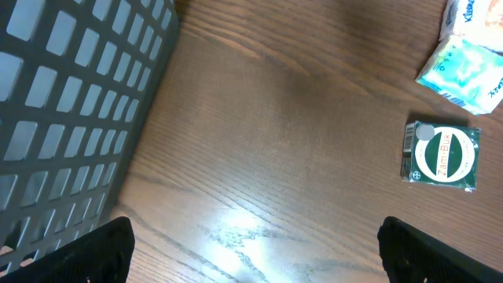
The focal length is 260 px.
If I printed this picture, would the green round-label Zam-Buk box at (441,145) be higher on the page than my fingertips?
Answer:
Yes.
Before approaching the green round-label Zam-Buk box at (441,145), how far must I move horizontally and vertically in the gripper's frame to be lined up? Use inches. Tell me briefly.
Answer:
Move 7.5 inches right and 1.7 inches down.
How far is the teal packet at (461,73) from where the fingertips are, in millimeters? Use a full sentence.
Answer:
Right now, the teal packet at (461,73) is 284 millimeters from the gripper tips.
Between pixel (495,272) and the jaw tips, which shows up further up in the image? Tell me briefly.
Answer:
The jaw tips are further up in the image.
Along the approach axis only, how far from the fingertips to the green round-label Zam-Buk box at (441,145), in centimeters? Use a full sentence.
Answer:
The green round-label Zam-Buk box at (441,145) lies ahead of the gripper tips, along the gripper axis, by 15.9 centimeters.
